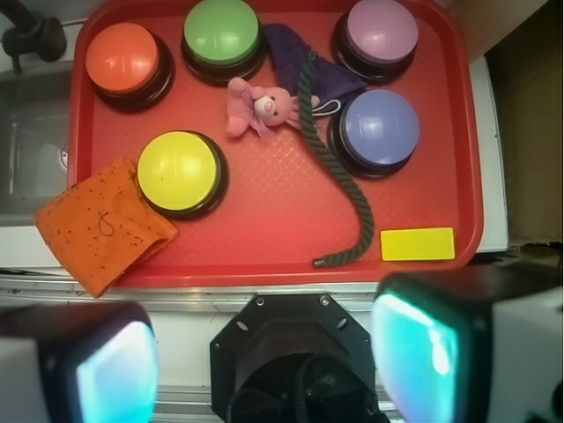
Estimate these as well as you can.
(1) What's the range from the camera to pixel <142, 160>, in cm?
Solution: Roughly 25.9 centimeters.
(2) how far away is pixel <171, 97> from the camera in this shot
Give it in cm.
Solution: Roughly 29.3 centimeters.
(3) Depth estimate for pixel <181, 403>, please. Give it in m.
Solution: Roughly 0.283 meters.
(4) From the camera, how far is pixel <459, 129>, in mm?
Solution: Roughly 295 millimeters.
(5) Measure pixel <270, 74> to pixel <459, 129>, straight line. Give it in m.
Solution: Roughly 0.206 meters.
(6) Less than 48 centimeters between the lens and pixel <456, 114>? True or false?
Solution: True.
